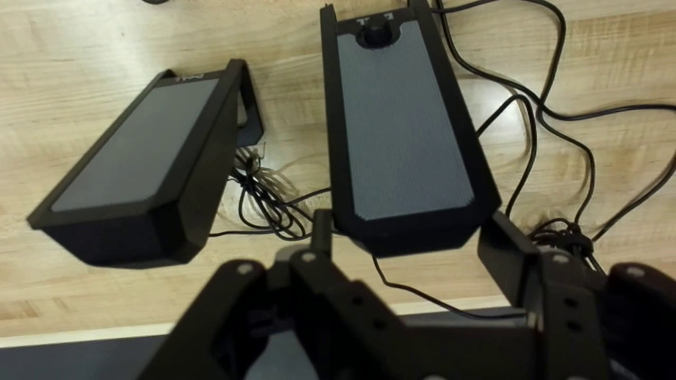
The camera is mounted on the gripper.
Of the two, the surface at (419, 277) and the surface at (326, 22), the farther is the surface at (419, 277).
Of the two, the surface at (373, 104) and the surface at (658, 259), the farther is the surface at (658, 259).
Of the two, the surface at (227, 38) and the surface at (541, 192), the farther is the surface at (541, 192).
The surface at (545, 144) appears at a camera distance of 32 centimetres.
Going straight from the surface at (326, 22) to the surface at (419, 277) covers 27 centimetres.
